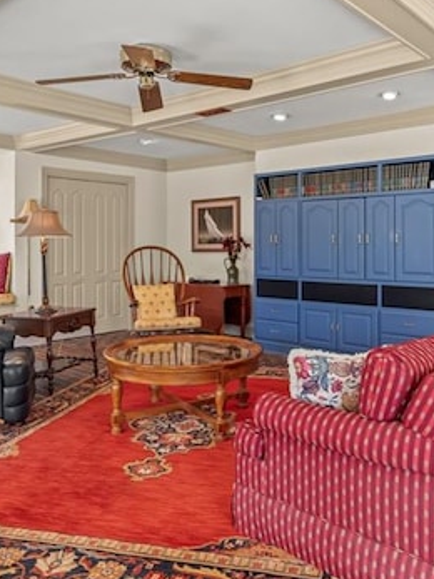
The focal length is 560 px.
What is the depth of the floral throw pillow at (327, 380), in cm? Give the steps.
Endpoints: (288, 379), (361, 379)
Physical size ~ 30.5 cm
Size in the image = 361 - 288 = 73 px
Distance from the camera = focal length * physical size / size in the image = 560 * 30.5 / 73 = 234.0 cm
